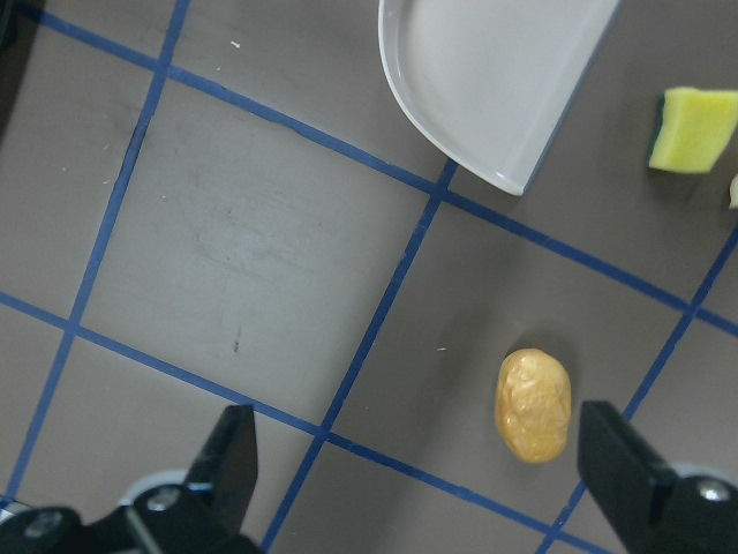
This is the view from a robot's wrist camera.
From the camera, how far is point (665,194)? 43.8 cm
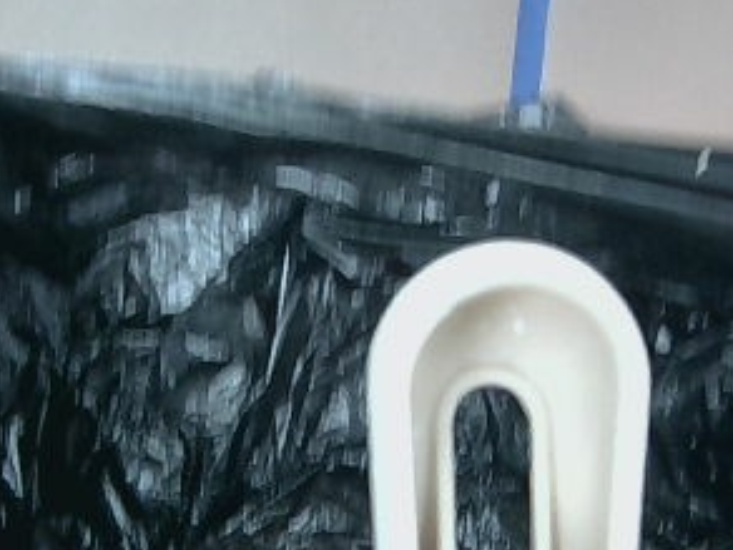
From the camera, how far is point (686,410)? 36.2 cm
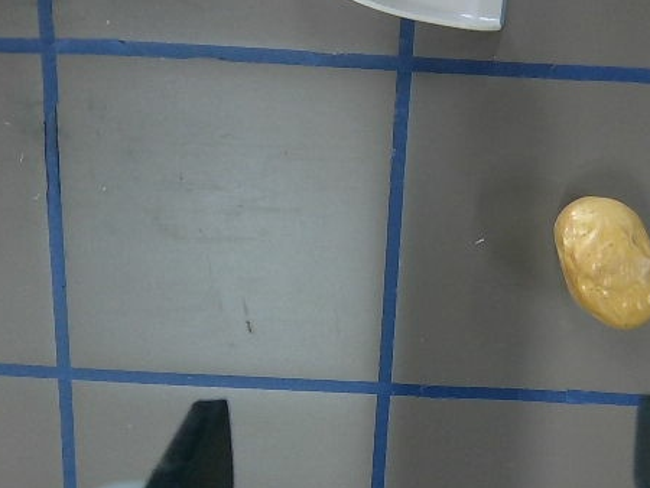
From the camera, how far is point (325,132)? 46.4 cm
